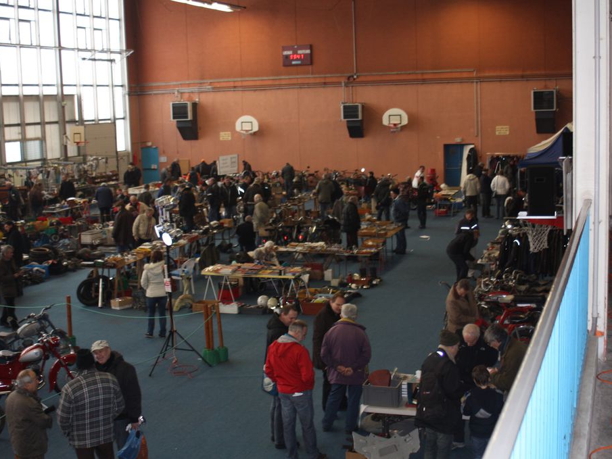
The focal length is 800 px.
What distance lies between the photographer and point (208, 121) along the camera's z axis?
29797mm

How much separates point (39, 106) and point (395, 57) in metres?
11.8

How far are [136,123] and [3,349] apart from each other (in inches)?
913

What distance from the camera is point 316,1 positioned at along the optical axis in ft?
90.3

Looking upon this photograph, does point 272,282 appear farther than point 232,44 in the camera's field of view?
No

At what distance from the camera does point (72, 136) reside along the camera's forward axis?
2667cm

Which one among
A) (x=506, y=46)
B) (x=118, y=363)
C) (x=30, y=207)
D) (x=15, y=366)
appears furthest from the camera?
(x=506, y=46)

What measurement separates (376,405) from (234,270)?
5.91 meters

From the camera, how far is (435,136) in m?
26.5

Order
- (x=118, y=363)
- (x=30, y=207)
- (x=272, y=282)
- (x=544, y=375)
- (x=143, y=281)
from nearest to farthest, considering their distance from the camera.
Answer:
(x=544, y=375), (x=118, y=363), (x=143, y=281), (x=272, y=282), (x=30, y=207)

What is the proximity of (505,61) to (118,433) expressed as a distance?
21.4 meters

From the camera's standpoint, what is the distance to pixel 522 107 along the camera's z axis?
25.3 m

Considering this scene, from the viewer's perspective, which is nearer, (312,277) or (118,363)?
(118,363)

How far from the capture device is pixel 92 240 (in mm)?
17444

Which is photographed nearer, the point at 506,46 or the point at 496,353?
the point at 496,353

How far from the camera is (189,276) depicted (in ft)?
42.2

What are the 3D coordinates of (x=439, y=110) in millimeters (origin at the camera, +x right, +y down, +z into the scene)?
(4388, -3901, 26399)

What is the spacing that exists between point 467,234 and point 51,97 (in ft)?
60.9

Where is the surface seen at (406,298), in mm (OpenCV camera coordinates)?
(1576, 1086, 12678)

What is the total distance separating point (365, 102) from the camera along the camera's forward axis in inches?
1079

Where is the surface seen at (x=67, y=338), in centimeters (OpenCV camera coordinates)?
(-279, 128, 941)

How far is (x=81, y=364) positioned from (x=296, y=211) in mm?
13981

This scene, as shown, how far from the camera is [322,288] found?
41.2ft
